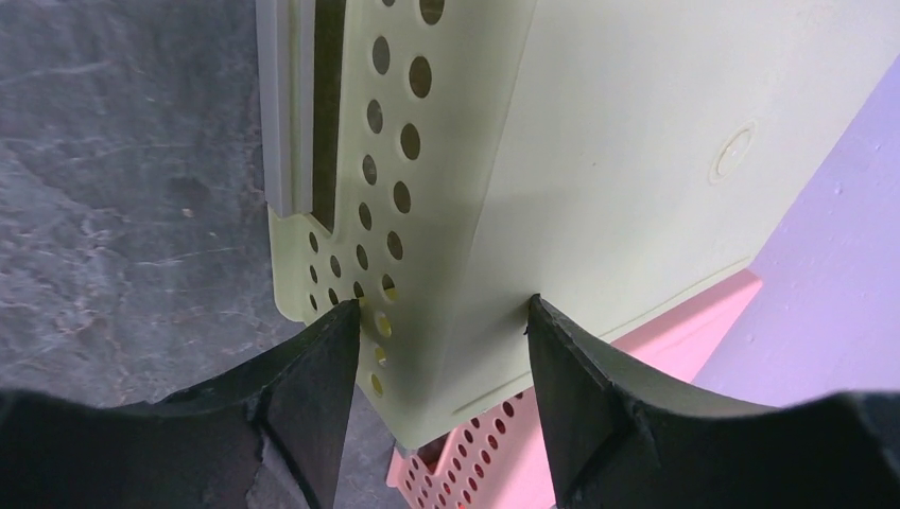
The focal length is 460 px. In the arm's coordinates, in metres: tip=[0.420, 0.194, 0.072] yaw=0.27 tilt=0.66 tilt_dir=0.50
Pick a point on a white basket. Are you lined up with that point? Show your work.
White basket: at (620, 132)
Where the gripper would land if lowered straight down: (442, 307)
Error right in the image ≈ 0.049 m
Error up in the image ≈ 0.053 m
Image right, in the arm's axes = (cos(yaw), sin(yaw)) = (cos(0.27), sin(0.27)) = (0.964, 0.267)
Image up, in the arm's axes = (-sin(yaw), cos(yaw)) = (-0.267, 0.964)
Move = error right × image right + error up × image up = 0.049 × (0.964, 0.267) + 0.053 × (-0.267, 0.964) = (0.033, 0.064) m
New position = tip + move = (0.420, 0.194) + (0.033, 0.064) = (0.453, 0.258) m
Length of the move = √(0.033² + 0.064²) = 0.072 m
Lined up (within 0.02 m)? 0.072 ≥ 0.02, so no
